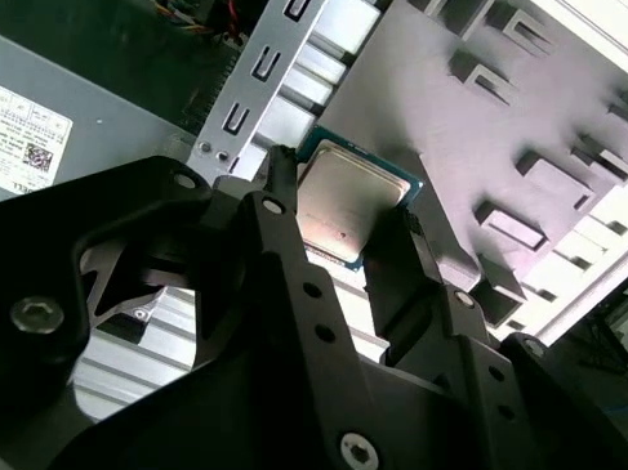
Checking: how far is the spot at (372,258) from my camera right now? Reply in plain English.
From the viewpoint of this photo, the spot at (372,258) is 0.153 m away.
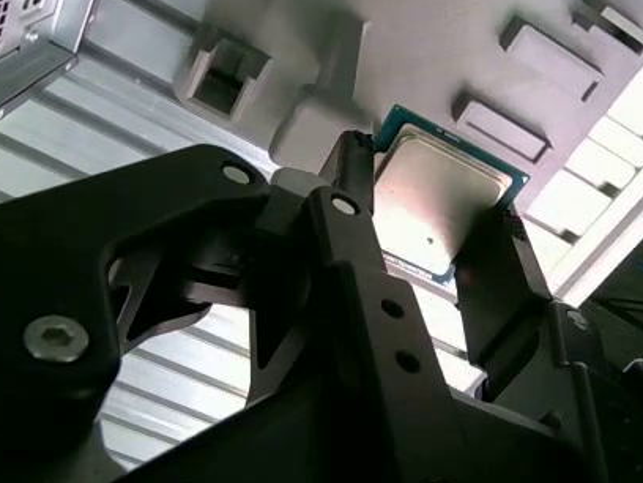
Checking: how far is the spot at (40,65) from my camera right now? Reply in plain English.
From the viewpoint of this photo, the spot at (40,65) is 0.323 m away.
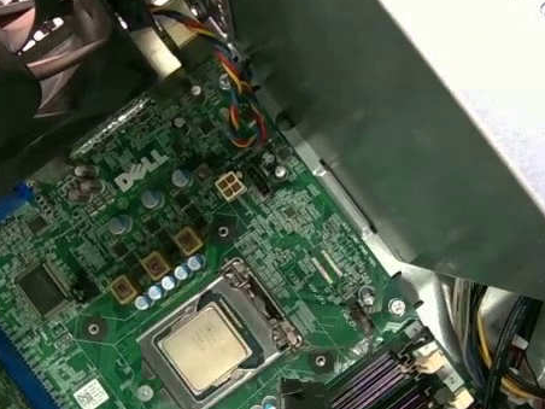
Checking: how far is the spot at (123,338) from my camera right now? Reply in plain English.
From the viewpoint of this photo, the spot at (123,338) is 0.221 m away.
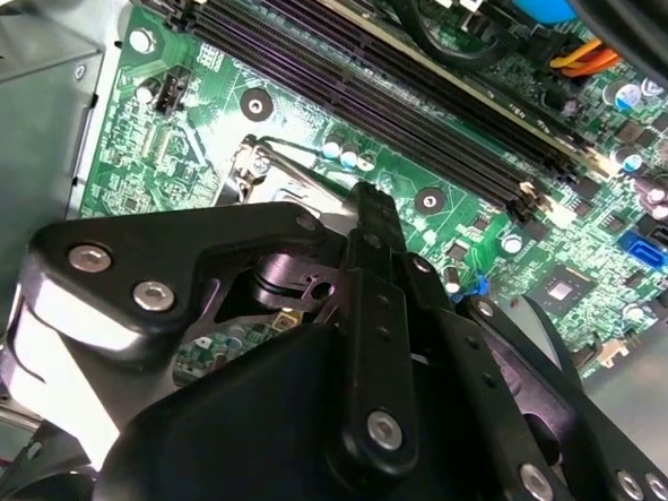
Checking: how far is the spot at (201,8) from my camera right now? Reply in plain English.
From the viewpoint of this photo, the spot at (201,8) is 0.140 m away.
